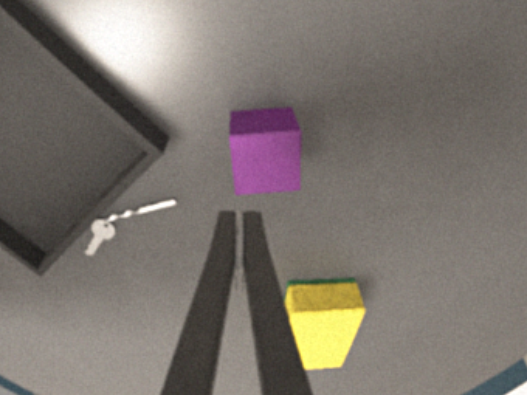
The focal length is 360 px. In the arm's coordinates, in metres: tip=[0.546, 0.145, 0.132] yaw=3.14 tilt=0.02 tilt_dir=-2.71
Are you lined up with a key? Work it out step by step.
Key: at (99, 232)
Going straight down, the gripper lands at: (238, 150)
Offset right in the image ≈ -0.113 m
Offset up in the image ≈ -0.093 m
Image right, in the arm's axes = (cos(yaw), sin(yaw)) = (cos(3.14), sin(3.14)) = (-1.000, 0.002)
Image up, in the arm's axes = (-sin(yaw), cos(yaw)) = (-0.002, -1.000)
Move = offset right × image right + offset up × image up = -0.113 × (-1.000, 0.002) + (-0.093) × (-0.002, -1.000) = (0.113, 0.093) m
Goal = tip + move = (0.546, 0.145) + (0.113, 0.093) = (0.659, 0.238) m
Distance to move = √(0.113² + 0.093²) = 0.146 m
Lined up (within 0.02 m)? 0.146 ≥ 0.02, so no
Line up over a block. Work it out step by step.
Block: at (265, 150)
Going straight down, the gripper lands at: (238, 150)
Offset right in the image ≈ 0.015 m
Offset up in the image ≈ 0.000 m
Image right, in the arm's axes = (cos(yaw), sin(yaw)) = (cos(3.14), sin(3.14)) = (-1.000, 0.002)
Image up, in the arm's axes = (-sin(yaw), cos(yaw)) = (-0.002, -1.000)
Move = offset right × image right + offset up × image up = 0.015 × (-1.000, 0.002) + 0.000 × (-0.002, -1.000) = (-0.015, 0.000) m
Goal = tip + move = (0.546, 0.145) + (-0.015, 0.000) = (0.531, 0.145) m
Distance to move = √((-0.015)² + 0.000²) = 0.015 m
Lined up to begin with (within 0.02 m)? 0.015 < 0.02, so yes
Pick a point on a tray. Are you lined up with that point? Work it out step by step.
Tray: at (19, 126)
Going straight down, the gripper lands at: (238, 150)
Offset right in the image ≈ -0.159 m
Offset up in the image ≈ 0.004 m
Image right, in the arm's axes = (cos(yaw), sin(yaw)) = (cos(3.14), sin(3.14)) = (-1.000, 0.002)
Image up, in the arm's axes = (-sin(yaw), cos(yaw)) = (-0.002, -1.000)
Move = offset right × image right + offset up × image up = -0.159 × (-1.000, 0.002) + 0.004 × (-0.002, -1.000) = (0.159, -0.004) m
Goal = tip + move = (0.546, 0.145) + (0.159, -0.004) = (0.705, 0.141) m
Distance to move = √(0.159² + (-0.004)²) = 0.159 m
Lined up (within 0.02 m)? 0.159 ≥ 0.02, so no
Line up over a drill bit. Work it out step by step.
Drill bit: at (143, 208)
Going straight down, the gripper lands at: (238, 150)
Offset right in the image ≈ -0.071 m
Offset up in the image ≈ -0.066 m
Image right, in the arm's axes = (cos(yaw), sin(yaw)) = (cos(3.14), sin(3.14)) = (-1.000, 0.002)
Image up, in the arm's axes = (-sin(yaw), cos(yaw)) = (-0.002, -1.000)
Move = offset right × image right + offset up × image up = -0.071 × (-1.000, 0.002) + (-0.066) × (-0.002, -1.000) = (0.071, 0.066) m
Goal = tip + move = (0.546, 0.145) + (0.071, 0.066) = (0.617, 0.211) m
Distance to move = √(0.071² + 0.066²) = 0.097 m
Lined up to begin with (within 0.02 m)? 0.097 ≥ 0.02, so no
